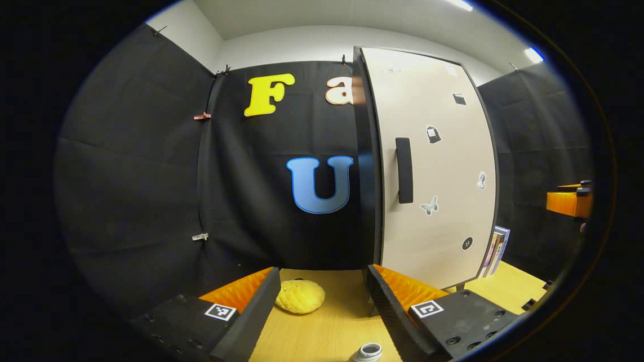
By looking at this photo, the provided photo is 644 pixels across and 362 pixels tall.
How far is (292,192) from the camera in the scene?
0.890 meters

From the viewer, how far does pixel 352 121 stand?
0.914m

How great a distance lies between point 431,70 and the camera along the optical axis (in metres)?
0.372

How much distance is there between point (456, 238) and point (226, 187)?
40.42 inches

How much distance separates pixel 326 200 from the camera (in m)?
0.894

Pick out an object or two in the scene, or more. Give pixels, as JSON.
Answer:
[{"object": "pale wooden worktop", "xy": [321, 339]}]

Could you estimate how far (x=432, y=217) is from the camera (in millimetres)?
377

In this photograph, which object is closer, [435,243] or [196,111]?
[435,243]

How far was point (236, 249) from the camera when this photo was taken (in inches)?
34.40

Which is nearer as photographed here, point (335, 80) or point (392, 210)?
point (392, 210)

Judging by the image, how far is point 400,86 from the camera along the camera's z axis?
381mm

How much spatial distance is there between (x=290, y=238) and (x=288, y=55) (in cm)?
131.2

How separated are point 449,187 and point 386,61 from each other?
17.03 inches

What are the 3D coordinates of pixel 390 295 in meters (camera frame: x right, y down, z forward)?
(0.042, 0.080, 0.084)

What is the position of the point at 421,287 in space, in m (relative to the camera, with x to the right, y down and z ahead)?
(0.065, 0.079, 0.085)

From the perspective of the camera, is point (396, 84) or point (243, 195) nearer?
point (396, 84)

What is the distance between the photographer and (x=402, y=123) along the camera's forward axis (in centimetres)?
38.2

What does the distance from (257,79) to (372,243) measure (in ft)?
3.676
